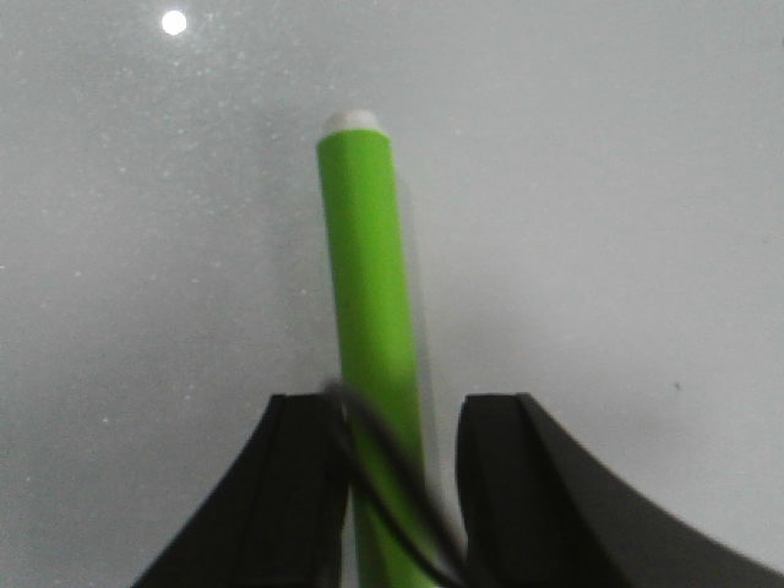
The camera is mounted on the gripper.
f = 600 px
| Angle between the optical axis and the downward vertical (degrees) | 5 degrees |
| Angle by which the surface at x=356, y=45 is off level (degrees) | 0 degrees |
